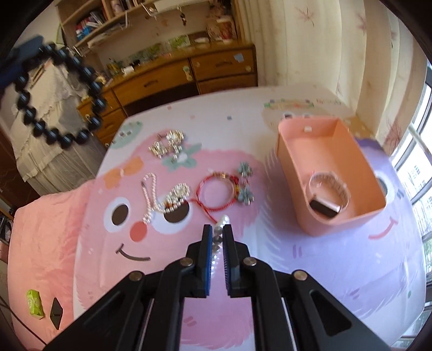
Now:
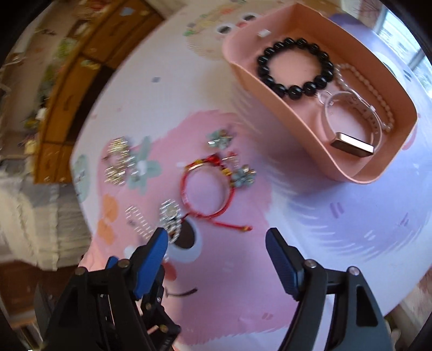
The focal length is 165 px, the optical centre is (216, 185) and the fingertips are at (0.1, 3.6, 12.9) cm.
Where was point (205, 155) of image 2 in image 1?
[230, 174]
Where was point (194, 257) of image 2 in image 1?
[170, 232]
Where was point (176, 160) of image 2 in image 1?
[209, 167]
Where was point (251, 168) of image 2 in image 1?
[253, 195]
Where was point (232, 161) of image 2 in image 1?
[244, 186]
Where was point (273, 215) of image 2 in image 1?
[249, 231]
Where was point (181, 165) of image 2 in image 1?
[210, 171]
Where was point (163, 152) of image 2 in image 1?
[204, 158]
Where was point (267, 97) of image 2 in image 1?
[286, 161]
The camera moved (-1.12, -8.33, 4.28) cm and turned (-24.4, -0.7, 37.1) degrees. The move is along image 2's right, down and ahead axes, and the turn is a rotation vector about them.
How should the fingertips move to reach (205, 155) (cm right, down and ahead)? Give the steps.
Same point in image 1: (230, 174)
Lens distortion: small
With the camera's turn undone = (230, 174) rotated by (24.4, 0.7, -37.1) degrees = (199, 94)
Disparity in y = 94 - 155 = -61 px
Pixels from centre = 94 - 185 = -91 px
Depth = (focal length * move down - pixels from centre * move ahead) / disparity = (165 * (-8.33) - (-91) * 4.28) / (-61) = (-1374.45 - (-389.48)) / (-61) = -984.97 / (-61) = 16.1 cm
Right of the camera = (x - centre x) * depth / focal length = (205 - 216) * 16.1 / 165 = -1.1 cm
Down from the camera = (y - centre y) * depth / focal length = (155 - 185) * 16.1 / 165 = -2.9 cm
Offset = (right, down, depth) - fingertips = (-1.1, -2.9, 16.1) - (0.1, 3.6, 12.9) = (-1.2, -6.5, 3.2) cm
Between the fingers? no
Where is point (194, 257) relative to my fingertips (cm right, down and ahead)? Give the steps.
Same point in image 1: (170, 232)
Lens distortion: small
With the camera's turn undone = (170, 232) rotated by (24.4, 0.7, -37.1) degrees = (189, 182)
Disparity in y = 182 - 257 = -75 px
Pixels from centre = 182 - 185 = -3 px
Depth = (focal length * move down - pixels from centre * move ahead) / disparity = (165 * (-8.33) - (-3) * 4.28) / (-75) = (-1374.45 - (-12.84)) / (-75) = -1361.61 / (-75) = 18.2 cm
Right of the camera ≈ -2.6 cm
Down from the camera ≈ 8.5 cm
Offset = (right, down, depth) - fingertips = (-2.6, 8.5, 18.2) - (0.1, 3.6, 12.9) = (-2.7, 4.9, 5.3) cm
Between the fingers? no
